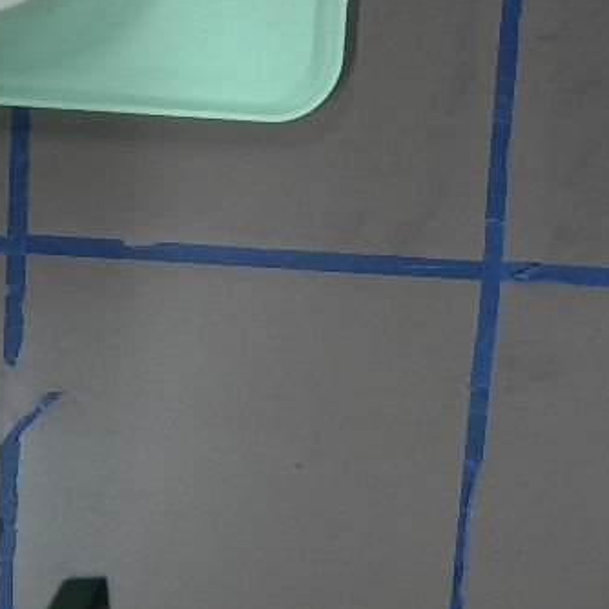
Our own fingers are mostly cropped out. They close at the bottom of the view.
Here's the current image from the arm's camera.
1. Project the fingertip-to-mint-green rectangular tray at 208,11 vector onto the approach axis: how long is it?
0.271 m
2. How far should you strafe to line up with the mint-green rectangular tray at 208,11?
Left 0.059 m
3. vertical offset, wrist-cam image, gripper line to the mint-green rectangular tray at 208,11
Up 0.165 m
